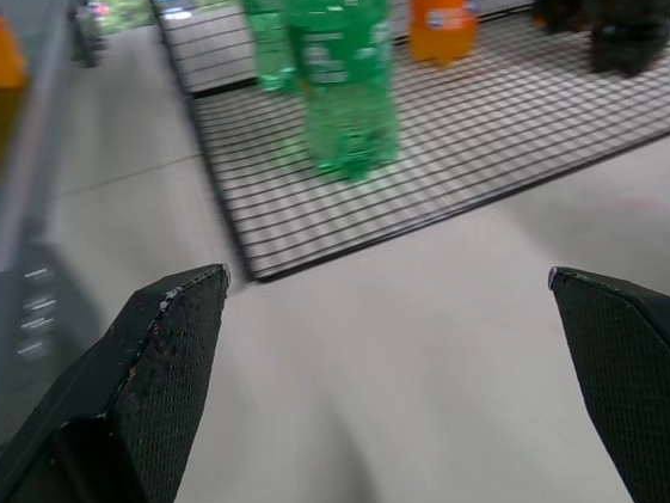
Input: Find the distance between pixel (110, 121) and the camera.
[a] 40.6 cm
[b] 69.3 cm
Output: [a] 40.6 cm
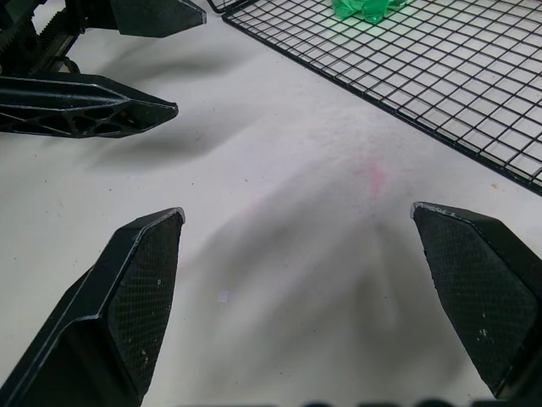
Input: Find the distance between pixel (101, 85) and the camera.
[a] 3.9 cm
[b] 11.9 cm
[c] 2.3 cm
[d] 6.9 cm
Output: [b] 11.9 cm
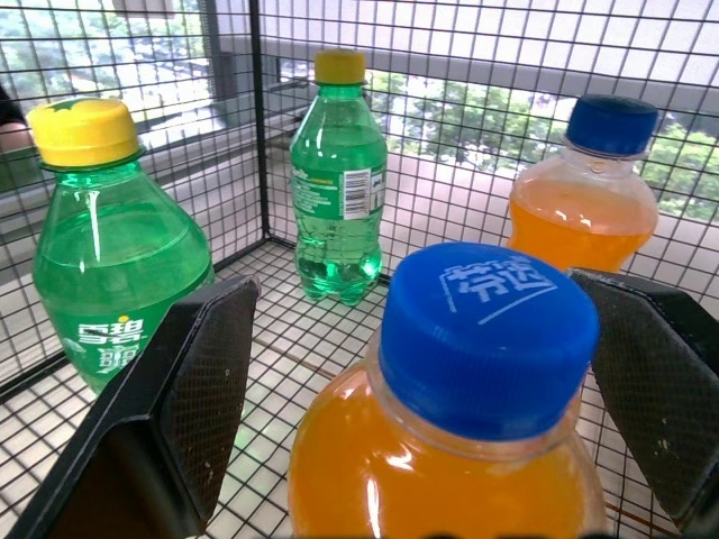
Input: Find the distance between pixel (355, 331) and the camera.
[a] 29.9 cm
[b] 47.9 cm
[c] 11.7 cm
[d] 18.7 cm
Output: [a] 29.9 cm
